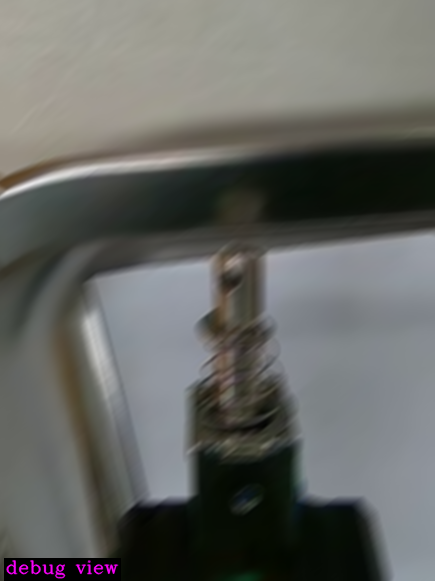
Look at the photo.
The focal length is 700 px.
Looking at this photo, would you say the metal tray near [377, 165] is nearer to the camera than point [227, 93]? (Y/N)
Y
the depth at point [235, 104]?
about 11.5 centimetres
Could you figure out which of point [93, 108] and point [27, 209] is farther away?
point [93, 108]
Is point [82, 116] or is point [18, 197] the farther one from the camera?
point [82, 116]
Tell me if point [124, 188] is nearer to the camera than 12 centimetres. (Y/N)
Y
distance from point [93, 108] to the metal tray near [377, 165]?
about 5.2 centimetres
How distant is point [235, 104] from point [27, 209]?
about 4.1 centimetres
